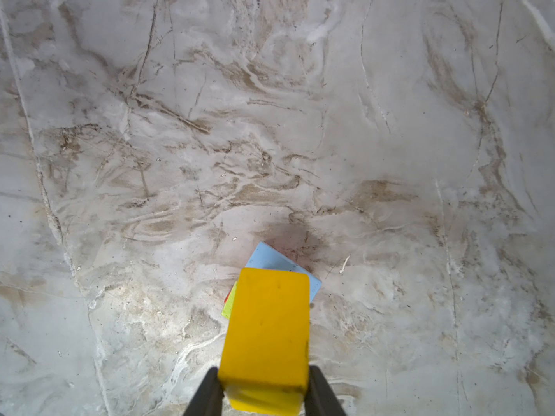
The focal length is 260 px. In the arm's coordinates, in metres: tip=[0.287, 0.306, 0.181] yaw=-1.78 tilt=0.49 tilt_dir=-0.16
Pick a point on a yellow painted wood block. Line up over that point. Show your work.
Yellow painted wood block: pixel (265, 322)
Where the gripper would land: (261, 381)
Offset right in the image ≈ 0.002 m
Offset up in the image ≈ 0.019 m
Image right, in the arm's axes = (cos(yaw), sin(yaw)) = (cos(-1.78), sin(-1.78)) = (-0.208, -0.978)
Image up, in the arm's axes = (-sin(yaw), cos(yaw)) = (0.978, -0.208)
Move = offset right * image right + offset up * image up = 0.002 * (-0.208, -0.978) + 0.019 * (0.978, -0.208) = (0.018, -0.006) m
Target = tip + move = (0.287, 0.306) + (0.018, -0.006) = (0.305, 0.300) m
Distance to move = sqrt(0.018^2 + (-0.006)^2) = 0.019 m
Already lined up (within 0.02 m)? 0.019 < 0.02, so yes
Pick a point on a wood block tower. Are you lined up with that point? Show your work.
Wood block tower: pixel (272, 258)
Where the gripper would land: (261, 381)
Offset right in the image ≈ 0.006 m
Offset up in the image ≈ 0.033 m
Image right, in the arm's axes = (cos(yaw), sin(yaw)) = (cos(-1.78), sin(-1.78)) = (-0.208, -0.978)
Image up, in the arm's axes = (-sin(yaw), cos(yaw)) = (0.978, -0.208)
Move = offset right * image right + offset up * image up = 0.006 * (-0.208, -0.978) + 0.033 * (0.978, -0.208) = (0.031, -0.013) m
Target = tip + move = (0.287, 0.306) + (0.031, -0.013) = (0.318, 0.293) m
Distance to move = sqrt(0.031^2 + (-0.013)^2) = 0.034 m
Lined up (within 0.02 m)? 0.034 >= 0.02, so no
